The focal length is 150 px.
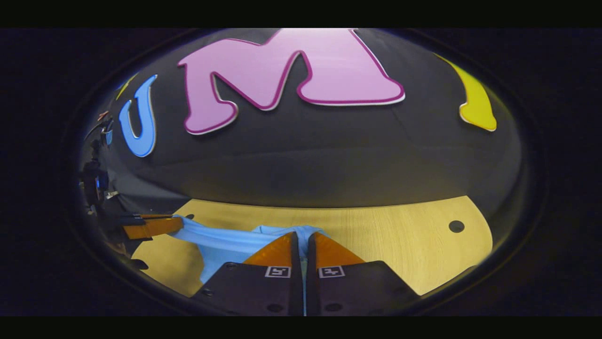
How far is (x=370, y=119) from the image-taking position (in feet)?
0.663

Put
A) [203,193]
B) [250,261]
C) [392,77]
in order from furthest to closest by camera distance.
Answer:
[203,193] → [392,77] → [250,261]

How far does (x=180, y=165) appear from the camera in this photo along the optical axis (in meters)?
0.323

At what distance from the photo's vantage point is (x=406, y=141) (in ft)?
0.718

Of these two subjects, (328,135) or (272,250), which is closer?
(272,250)

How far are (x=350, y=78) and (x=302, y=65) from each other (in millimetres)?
69

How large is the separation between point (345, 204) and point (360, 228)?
0.082 meters

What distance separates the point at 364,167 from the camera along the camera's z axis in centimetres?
27.3

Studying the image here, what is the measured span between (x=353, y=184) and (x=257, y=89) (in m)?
0.273

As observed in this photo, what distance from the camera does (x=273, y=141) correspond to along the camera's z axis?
25.0 cm

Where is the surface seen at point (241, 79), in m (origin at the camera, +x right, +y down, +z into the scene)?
(-0.091, -0.160, 0.171)

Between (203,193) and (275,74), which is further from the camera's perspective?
(203,193)

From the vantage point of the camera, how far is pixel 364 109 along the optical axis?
192 mm

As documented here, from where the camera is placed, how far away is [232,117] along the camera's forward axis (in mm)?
218

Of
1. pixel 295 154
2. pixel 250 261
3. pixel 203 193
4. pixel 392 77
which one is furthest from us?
pixel 203 193

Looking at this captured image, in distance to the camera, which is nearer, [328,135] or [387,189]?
[328,135]

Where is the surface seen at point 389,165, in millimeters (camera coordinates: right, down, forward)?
(174, -16, 262)

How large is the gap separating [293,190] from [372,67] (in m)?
0.316

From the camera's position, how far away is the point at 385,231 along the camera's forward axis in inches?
12.13

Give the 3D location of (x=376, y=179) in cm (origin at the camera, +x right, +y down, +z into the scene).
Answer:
(15.7, 1.4, 29.1)

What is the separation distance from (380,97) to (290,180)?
9.70 inches

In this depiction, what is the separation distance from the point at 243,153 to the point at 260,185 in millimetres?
100

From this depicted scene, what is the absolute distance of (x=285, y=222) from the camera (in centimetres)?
39.8
